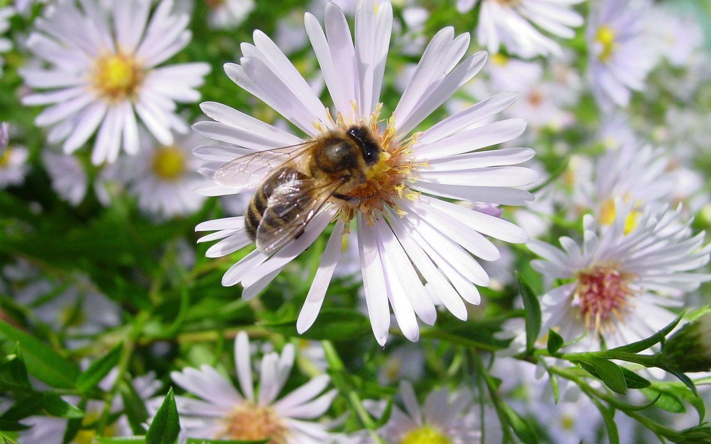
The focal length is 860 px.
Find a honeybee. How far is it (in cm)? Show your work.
Pixel: (300, 182)
Endpoints: (244, 215), (377, 141)
Span in the image = √((377 - 244)² + (215 - 141)²) = 152 px
Actual span ≈ 1.2 cm
Distance = focal length × actual span / span in the image = 860 × 1.2 / 152 = 6.8 cm
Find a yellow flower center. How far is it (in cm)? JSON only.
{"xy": [382, 175], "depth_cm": 7.0}
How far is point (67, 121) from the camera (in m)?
0.087
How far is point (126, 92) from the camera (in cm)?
9.1
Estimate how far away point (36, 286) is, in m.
0.100
